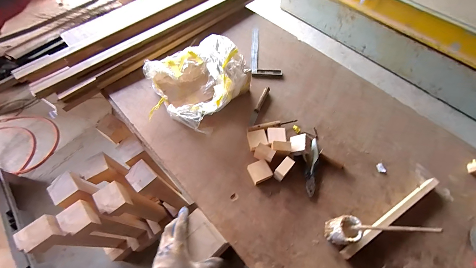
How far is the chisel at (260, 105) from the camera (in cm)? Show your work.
Endpoints: (268, 86), (249, 126)
Physical size ≈ 16.4 cm
Apparent size = √((268 - 249)² + (126 - 86)²) = 44 px
Focal length ≈ 210 px
Distance from the camera = focal length × physical size / apparent size = 210 × 16.4 / 44 = 78.3 cm
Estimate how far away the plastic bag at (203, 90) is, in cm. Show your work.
Endpoints: (143, 74), (251, 74)
Physical size ≈ 39.7 cm
Apparent size = 251 - 143 = 108 px
Distance from the camera = focal length × physical size / apparent size = 210 × 39.7 / 108 = 77.2 cm
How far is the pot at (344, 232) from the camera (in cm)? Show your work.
Endpoints: (324, 231), (363, 230)
Physical size ≈ 10.5 cm
Apparent size = √((363 - 324)² + (231 - 230)²) = 39 px
Distance from the camera = focal length × physical size / apparent size = 210 × 10.5 / 39 = 56.5 cm
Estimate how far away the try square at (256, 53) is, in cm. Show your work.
Endpoints: (254, 28), (281, 77)
Physical size ≈ 25.4 cm
Apparent size = √((281 - 254)² + (77 - 28)²) = 56 px
Distance from the camera = focal length × physical size / apparent size = 210 × 25.4 / 56 = 95.2 cm
